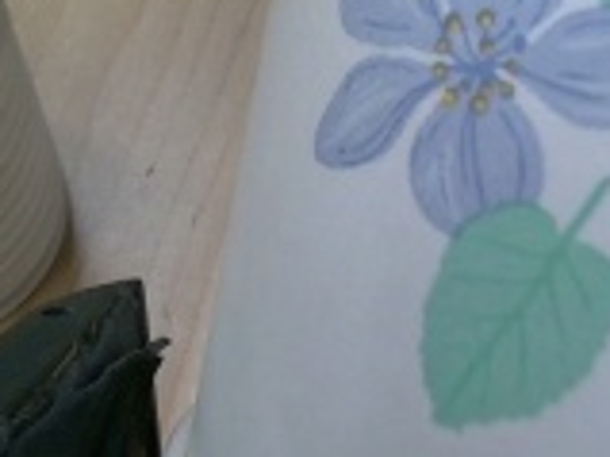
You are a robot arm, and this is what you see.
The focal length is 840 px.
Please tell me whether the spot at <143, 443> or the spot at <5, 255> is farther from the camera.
The spot at <5, 255>.
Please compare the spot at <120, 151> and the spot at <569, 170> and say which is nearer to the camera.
The spot at <569, 170>.
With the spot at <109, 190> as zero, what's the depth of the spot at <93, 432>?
-13.8 cm.
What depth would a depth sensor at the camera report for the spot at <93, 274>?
20.5 cm.
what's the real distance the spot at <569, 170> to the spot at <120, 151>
18.4 cm.
